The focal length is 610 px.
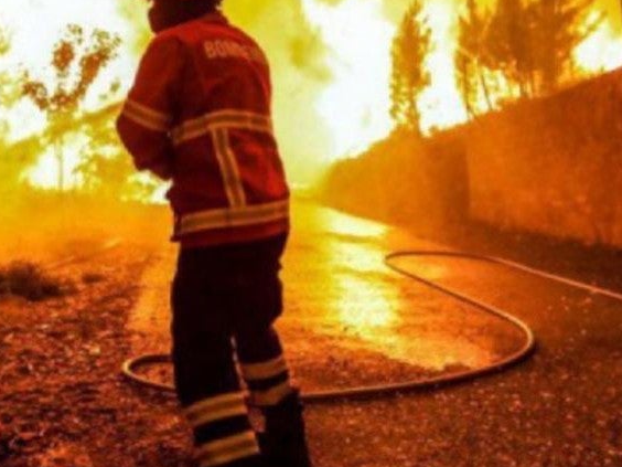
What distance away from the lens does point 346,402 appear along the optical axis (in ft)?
12.1

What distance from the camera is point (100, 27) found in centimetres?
1430

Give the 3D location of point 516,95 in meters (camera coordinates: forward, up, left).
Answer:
(35.87, 7.70, -11.12)

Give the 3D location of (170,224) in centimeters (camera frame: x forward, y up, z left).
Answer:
(2054, 31, 493)

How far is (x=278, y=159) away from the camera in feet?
8.11

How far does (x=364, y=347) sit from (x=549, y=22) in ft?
110

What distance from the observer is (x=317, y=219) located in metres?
21.0

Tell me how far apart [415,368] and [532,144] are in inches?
346

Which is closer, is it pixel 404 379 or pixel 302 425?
pixel 302 425

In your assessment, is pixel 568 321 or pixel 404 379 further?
pixel 568 321

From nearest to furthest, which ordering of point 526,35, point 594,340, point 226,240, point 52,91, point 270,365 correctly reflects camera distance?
point 226,240, point 270,365, point 594,340, point 52,91, point 526,35

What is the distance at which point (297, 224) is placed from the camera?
18104mm

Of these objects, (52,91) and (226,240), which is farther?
(52,91)

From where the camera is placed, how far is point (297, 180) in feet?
226

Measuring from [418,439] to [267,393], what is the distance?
0.97 m

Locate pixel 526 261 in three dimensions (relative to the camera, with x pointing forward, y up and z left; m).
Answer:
(9.54, -0.40, -3.08)

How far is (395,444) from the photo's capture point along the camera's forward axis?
10.3 ft

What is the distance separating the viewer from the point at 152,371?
4.23 m

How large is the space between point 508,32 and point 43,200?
25.9m

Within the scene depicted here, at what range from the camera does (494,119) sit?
1343cm

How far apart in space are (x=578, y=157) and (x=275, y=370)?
9.33 meters

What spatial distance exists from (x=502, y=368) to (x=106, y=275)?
602cm

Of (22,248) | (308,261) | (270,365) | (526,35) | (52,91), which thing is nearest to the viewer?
(270,365)
